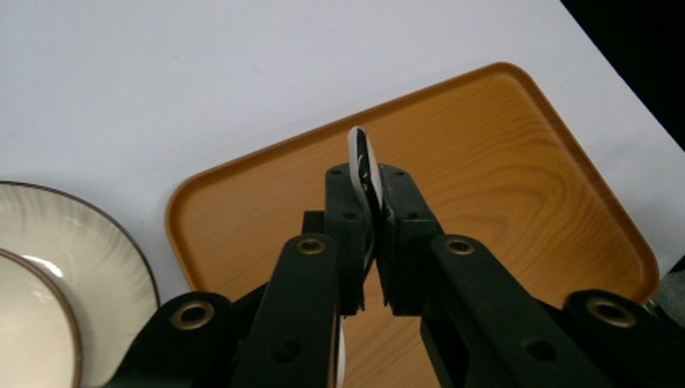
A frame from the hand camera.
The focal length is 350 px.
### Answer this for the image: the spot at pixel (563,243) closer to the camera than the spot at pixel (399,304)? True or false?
false

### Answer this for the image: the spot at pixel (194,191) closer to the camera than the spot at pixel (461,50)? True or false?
true

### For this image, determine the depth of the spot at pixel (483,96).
0.361 m

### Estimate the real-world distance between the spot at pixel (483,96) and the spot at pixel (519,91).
0.051 m

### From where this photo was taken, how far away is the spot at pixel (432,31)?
0.374 m

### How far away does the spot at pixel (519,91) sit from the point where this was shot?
0.379 m

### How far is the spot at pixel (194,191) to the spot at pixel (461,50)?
0.307 m

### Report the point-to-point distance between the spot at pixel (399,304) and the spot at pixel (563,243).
0.308 m

